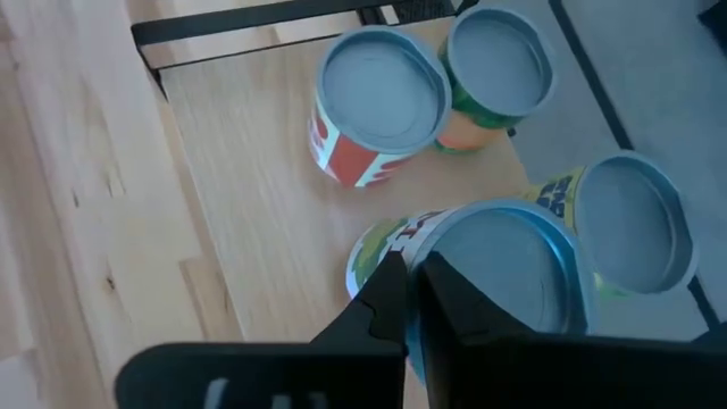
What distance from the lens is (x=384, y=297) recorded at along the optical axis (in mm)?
73

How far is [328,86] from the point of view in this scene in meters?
0.161

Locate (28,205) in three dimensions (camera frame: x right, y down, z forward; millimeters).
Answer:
(-278, -1, 298)

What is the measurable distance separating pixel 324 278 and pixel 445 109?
0.106m

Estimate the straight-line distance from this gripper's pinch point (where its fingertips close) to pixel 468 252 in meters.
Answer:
0.021

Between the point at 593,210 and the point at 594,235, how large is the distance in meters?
0.011

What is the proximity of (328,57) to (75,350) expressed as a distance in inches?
11.84

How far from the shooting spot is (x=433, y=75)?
0.175 m

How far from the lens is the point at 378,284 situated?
8.0 centimetres

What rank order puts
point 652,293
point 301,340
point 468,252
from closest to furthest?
1. point 468,252
2. point 652,293
3. point 301,340

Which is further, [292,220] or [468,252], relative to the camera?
[292,220]

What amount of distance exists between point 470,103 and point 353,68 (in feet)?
0.208

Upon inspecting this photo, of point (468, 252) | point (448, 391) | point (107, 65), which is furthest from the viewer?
point (107, 65)

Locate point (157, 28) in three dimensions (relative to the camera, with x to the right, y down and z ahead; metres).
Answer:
(-0.209, -0.176, 0.361)

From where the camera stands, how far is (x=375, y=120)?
0.163 m

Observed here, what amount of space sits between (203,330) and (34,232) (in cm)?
15.7

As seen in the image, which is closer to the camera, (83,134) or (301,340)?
(301,340)

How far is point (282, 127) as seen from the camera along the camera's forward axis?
0.211 m

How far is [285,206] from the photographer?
200mm

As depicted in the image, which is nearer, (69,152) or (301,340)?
(301,340)

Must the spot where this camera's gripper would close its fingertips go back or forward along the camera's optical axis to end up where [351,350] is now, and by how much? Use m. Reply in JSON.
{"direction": "back", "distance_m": 0.075}

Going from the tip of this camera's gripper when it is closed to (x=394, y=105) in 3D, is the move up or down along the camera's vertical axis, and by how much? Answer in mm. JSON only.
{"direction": "up", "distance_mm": 64}

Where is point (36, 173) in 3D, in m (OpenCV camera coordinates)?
(-0.278, -0.027, 0.305)

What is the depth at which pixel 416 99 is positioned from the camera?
0.560 feet

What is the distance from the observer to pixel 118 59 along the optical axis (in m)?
0.345

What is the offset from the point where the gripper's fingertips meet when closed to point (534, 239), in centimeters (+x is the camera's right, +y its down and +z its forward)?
(4.3, -0.8, 0.7)

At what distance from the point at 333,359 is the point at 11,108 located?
42.4cm
